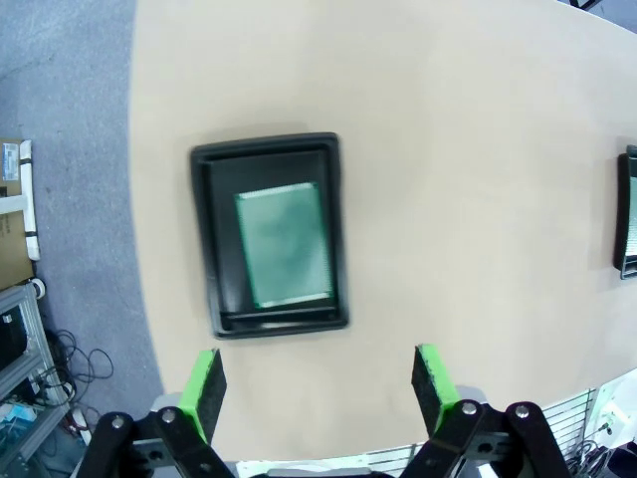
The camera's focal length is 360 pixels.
how long the shallow black plastic tray at (231, 168) in real life
No need to be exact. Answer in a sentence. Answer: I'd say 19 cm.
For my lab report, what is the width of the shallow black plastic tray at (231, 168)? No need to be exact. Tell me briefly. Answer: Just about 13 cm.
